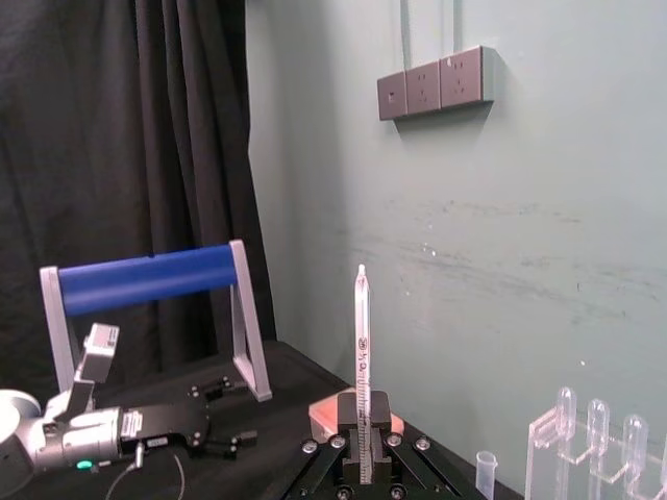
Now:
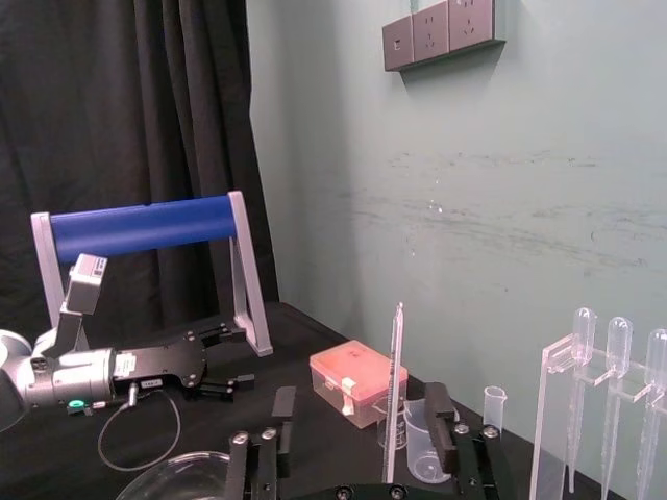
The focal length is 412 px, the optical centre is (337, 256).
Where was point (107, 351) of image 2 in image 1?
[115, 411]
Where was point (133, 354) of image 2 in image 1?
[140, 413]
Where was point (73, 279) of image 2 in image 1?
[88, 351]
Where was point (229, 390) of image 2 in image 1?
[233, 448]
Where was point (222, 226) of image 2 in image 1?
[223, 275]
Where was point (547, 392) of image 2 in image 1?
[534, 463]
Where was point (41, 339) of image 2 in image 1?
[52, 403]
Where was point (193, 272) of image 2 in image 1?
[191, 307]
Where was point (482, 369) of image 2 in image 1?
[475, 408]
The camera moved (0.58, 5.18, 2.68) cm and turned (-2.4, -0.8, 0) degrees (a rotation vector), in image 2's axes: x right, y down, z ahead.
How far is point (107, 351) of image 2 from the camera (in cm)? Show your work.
Match in image 1: (115, 411)
Lens distortion: small
With the camera's turn undone = (115, 411) rotated by (2.4, 0.8, 0) degrees = (126, 391)
Shift in y = 391 - 351 = 40 px
Pixels from centre = 391 - 256 = 135 px
Depth = (focal length * move down - pixels from centre * move ahead) / shift = (412 * 5.18 - 135 * 2.68) / 40 = (2134.16 - 361.8) / 40 = 1772.36 / 40 = 44.3 cm
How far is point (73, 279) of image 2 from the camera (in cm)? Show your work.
Match in image 1: (88, 351)
Lens distortion: small
With the camera's turn undone = (88, 351) rotated by (2.4, 0.8, 0) degrees = (98, 332)
Shift in y = 332 - 279 = 53 px
Pixels from centre = 332 - 256 = 76 px
Depth = (focal length * move down - pixels from centre * move ahead) / shift = (412 * 5.18 - 76 * 2.68) / 53 = (2134.16 - 203.68) / 53 = 1930.48 / 53 = 36.4 cm
